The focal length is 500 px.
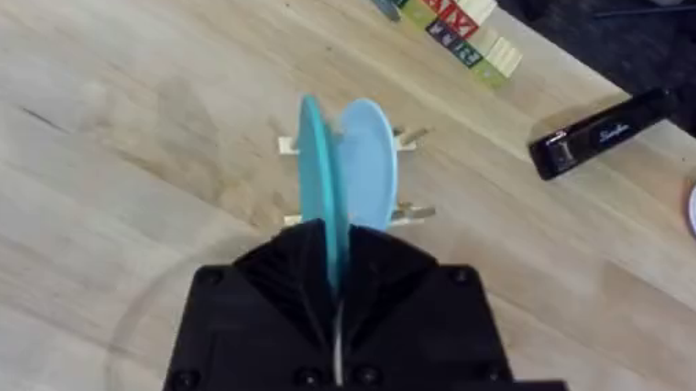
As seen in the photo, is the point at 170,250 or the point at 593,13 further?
the point at 593,13

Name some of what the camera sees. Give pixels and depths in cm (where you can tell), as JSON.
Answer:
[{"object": "lighter blue plate", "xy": [368, 163], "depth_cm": 36.5}, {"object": "dish rack", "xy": [408, 213], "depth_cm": 43.9}, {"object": "black stapler", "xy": [590, 135], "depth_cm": 46.2}, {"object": "teal-blue plate", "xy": [313, 179]}]

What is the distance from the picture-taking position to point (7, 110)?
379 millimetres

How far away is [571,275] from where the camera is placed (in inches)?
20.19

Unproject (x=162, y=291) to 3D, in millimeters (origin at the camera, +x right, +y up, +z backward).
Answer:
(-149, -77, -397)

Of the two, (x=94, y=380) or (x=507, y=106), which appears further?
(x=507, y=106)

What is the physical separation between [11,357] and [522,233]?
45.0 cm

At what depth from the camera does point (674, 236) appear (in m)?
0.558

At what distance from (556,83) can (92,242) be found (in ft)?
1.543

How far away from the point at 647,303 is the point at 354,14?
42.4cm

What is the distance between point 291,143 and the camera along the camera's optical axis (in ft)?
1.411

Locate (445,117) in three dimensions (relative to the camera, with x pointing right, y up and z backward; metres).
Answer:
(0.094, 0.076, -0.492)

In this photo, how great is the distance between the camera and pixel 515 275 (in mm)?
494

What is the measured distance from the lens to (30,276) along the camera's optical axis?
1.216 ft

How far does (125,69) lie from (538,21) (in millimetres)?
1512

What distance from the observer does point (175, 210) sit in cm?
40.7

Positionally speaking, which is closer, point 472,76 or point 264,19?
point 264,19

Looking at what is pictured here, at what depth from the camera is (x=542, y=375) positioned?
19.26 inches
